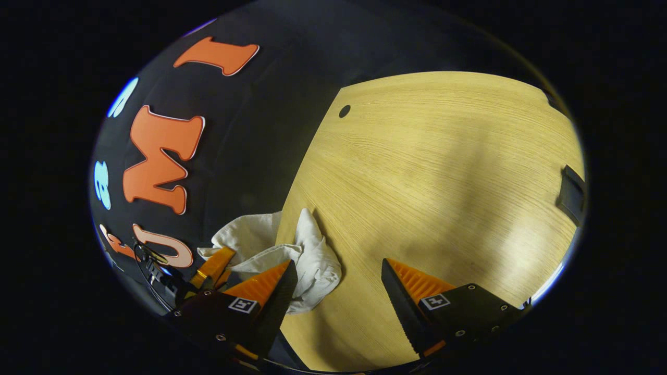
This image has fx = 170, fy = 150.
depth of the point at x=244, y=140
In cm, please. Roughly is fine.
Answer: 47 cm
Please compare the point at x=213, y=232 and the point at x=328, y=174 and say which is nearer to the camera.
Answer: the point at x=328, y=174
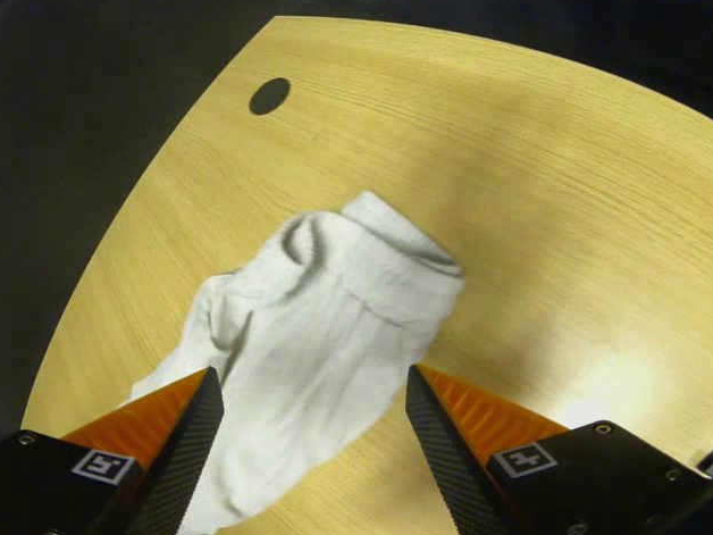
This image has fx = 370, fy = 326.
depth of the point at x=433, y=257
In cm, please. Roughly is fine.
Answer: 22 cm
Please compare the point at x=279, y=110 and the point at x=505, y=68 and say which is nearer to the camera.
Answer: the point at x=505, y=68
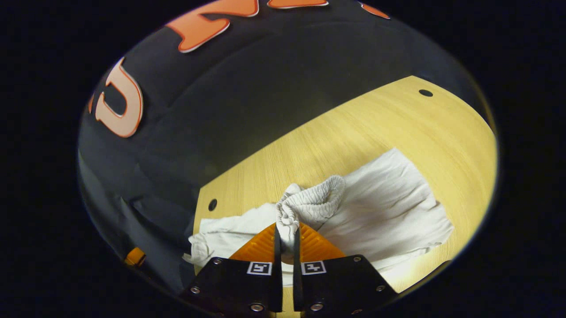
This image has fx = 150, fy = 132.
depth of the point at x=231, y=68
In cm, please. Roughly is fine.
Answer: 31 cm
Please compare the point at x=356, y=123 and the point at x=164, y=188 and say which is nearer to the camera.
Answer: the point at x=356, y=123
